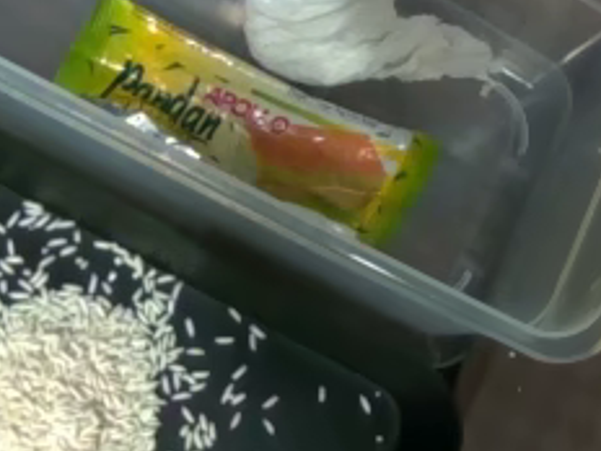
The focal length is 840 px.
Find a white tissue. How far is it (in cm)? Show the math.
Position in the image: (327, 34)
Opposite edges: (244, 21), (461, 29)
Span in pixels = √((461 - 244)² + (29 - 21)²) = 217 px
True span ≈ 8.3 cm
Depth = focal length · true span / span in pixels = 840 · 8.3 / 217 = 32.1 cm
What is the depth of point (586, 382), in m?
0.34
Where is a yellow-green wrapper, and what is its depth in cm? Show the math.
Position in the image: (340, 164)
Opposite edges: (80, 33), (415, 198)
Span in pixels = √((415 - 80)² + (198 - 33)²) = 373 px
True span ≈ 13.4 cm
Depth = focal length · true span / span in pixels = 840 · 13.4 / 373 = 30.2 cm
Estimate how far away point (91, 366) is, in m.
0.29
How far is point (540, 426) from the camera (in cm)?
32.9
